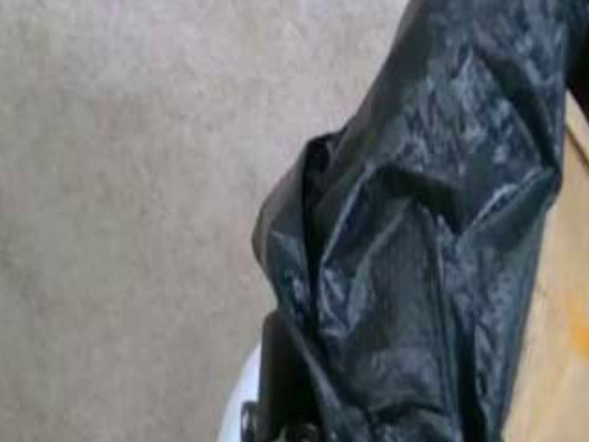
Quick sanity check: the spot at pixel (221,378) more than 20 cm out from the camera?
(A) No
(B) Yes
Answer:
(B)
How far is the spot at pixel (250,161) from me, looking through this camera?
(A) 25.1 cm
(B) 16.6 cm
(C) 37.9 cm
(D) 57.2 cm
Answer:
(D)
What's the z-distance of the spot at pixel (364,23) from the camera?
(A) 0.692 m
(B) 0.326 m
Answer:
(A)
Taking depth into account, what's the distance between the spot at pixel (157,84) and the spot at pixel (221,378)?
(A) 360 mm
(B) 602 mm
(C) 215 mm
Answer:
(C)
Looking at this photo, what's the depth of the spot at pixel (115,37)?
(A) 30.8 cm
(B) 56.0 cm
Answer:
(B)
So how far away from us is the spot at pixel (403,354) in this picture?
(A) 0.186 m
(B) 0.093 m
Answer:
(B)
